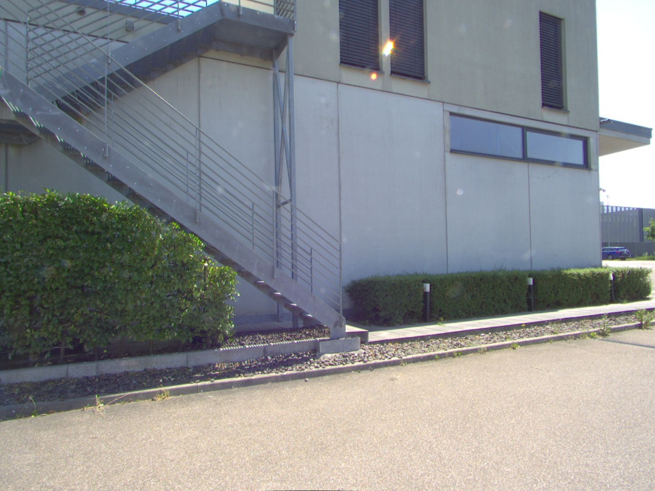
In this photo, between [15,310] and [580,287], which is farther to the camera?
[580,287]

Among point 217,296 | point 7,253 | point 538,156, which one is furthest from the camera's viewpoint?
point 538,156

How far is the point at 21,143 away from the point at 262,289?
4299 mm

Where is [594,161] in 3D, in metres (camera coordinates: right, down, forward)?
(7.89, -2.37, 12.33)

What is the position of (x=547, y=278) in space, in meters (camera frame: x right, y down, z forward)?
(4.96, 0.73, 9.31)

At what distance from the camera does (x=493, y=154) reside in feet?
34.8

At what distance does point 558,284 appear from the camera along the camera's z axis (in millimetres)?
9513

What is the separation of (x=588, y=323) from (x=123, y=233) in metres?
8.42

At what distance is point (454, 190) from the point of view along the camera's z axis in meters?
9.88

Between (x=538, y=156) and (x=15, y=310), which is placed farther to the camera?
(x=538, y=156)

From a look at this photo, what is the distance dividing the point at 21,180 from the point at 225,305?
3.88 m

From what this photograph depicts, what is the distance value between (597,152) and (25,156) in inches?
565

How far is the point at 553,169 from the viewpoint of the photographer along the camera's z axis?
37.8 feet

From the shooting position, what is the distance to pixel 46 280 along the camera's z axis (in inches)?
167

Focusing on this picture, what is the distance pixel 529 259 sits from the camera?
10.9m

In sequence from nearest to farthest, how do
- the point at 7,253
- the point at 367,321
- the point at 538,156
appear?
the point at 7,253 → the point at 367,321 → the point at 538,156

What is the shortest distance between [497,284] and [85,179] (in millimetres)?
8093

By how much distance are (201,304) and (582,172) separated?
1176cm

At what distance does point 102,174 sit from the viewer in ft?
17.8

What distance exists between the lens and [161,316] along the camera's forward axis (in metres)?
4.71

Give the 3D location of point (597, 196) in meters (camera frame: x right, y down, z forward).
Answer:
(8.00, -1.39, 12.32)

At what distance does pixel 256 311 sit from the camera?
24.8 feet

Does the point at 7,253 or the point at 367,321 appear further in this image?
the point at 367,321
